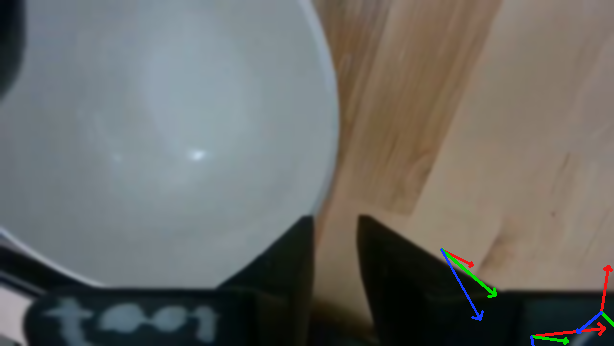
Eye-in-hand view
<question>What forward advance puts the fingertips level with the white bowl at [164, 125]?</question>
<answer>around 0.081 m</answer>
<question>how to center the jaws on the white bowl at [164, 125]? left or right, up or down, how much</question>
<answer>left by 0.094 m / up by 0.022 m</answer>
